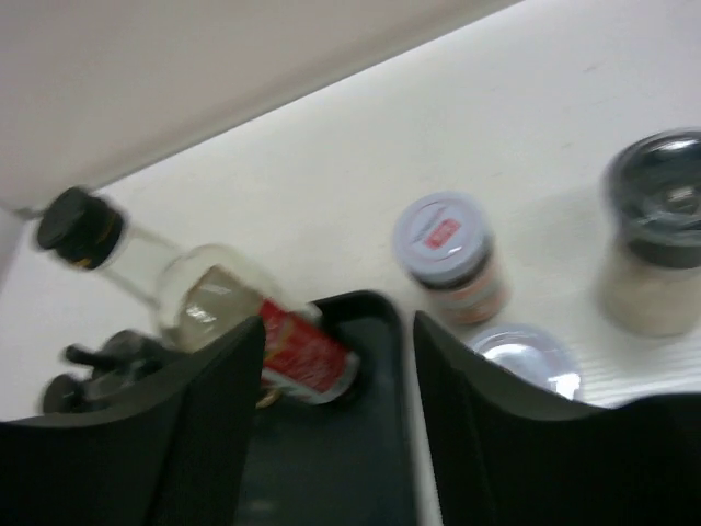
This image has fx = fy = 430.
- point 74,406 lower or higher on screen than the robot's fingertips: lower
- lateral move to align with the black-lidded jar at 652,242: right: 5.6 in
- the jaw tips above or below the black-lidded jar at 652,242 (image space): below
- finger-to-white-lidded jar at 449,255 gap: 5.4 in
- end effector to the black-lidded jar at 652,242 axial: 2.0 in
